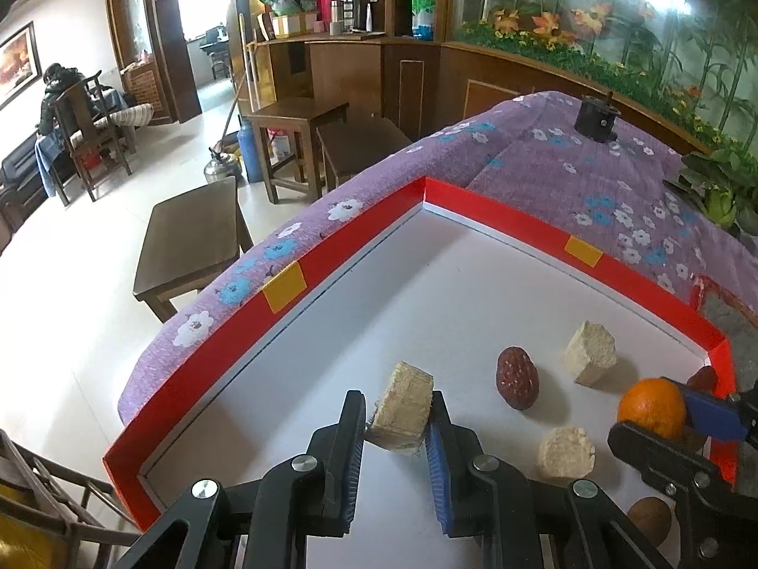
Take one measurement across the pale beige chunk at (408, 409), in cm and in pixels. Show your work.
True span: about 1.6 cm
Endpoints: (378, 400), (428, 415)
Span in the image = sqrt((428 - 378)^2 + (415 - 400)^2) = 52 px
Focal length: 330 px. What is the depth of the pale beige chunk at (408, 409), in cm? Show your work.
Distance = focal length * true span / span in the image = 330 * 1.6 / 52 = 10.2 cm
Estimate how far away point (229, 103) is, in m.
2.491
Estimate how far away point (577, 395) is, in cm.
14.2
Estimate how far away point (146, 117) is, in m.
1.696
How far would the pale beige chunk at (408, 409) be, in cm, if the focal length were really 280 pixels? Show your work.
Distance = focal length * true span / span in the image = 280 * 1.6 / 52 = 8.6 cm
